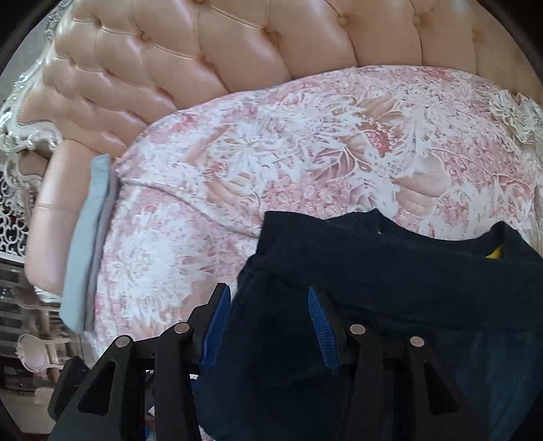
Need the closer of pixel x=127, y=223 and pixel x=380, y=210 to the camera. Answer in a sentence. When pixel x=127, y=223 and pixel x=380, y=210 are compared by distance to the camera, the closer is pixel x=380, y=210.
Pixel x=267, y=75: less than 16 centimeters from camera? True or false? false
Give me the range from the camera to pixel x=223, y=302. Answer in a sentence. In camera coordinates, pixel x=223, y=302 has a depth of 10 centimeters.
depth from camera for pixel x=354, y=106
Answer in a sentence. The picture puts pixel x=354, y=106 at a depth of 19 centimeters.
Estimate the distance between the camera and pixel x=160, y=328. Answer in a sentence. Pixel x=160, y=328 lies at roughly 22 centimeters from the camera.
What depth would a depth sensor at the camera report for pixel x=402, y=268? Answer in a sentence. Pixel x=402, y=268 sits 11 centimeters from the camera.
